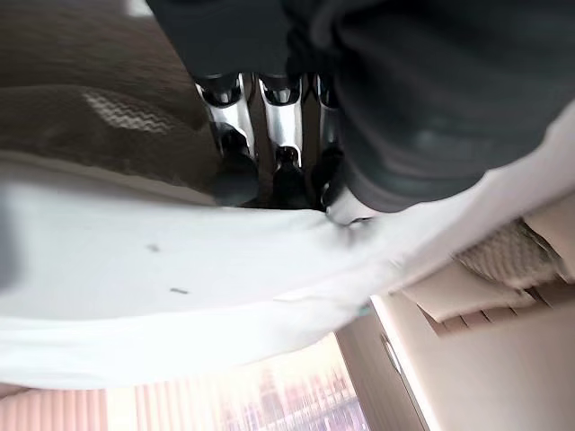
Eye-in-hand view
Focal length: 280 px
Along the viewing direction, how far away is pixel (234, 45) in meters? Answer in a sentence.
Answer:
The depth is 0.085 m.
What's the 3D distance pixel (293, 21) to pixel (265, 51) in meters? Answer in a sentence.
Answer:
The distance is about 0.015 m.
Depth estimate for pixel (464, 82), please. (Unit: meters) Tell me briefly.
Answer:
About 0.060 m.
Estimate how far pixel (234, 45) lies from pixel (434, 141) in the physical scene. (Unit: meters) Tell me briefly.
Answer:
About 0.064 m apart.
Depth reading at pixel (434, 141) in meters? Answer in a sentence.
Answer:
It's 0.073 m away.
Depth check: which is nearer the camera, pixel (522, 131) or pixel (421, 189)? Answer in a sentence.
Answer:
It's pixel (522, 131).
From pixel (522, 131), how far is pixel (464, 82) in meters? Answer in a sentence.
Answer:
That's roughly 0.027 m.
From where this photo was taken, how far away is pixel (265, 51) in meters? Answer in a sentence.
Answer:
It's roughly 0.086 m from the lens.
